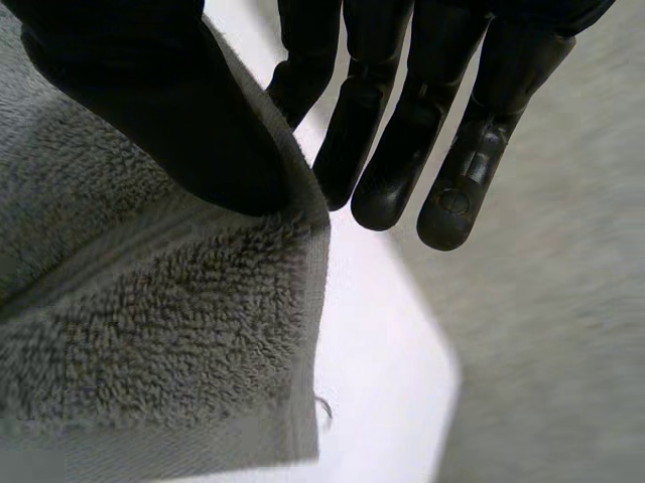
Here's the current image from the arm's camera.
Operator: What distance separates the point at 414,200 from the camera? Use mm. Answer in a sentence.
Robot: I'd say 621 mm.
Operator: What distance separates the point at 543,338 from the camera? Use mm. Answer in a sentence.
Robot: I'd say 592 mm.
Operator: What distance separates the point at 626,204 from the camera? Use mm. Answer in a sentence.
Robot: I'd say 500 mm.
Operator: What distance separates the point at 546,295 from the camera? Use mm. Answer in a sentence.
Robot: I'd say 573 mm.
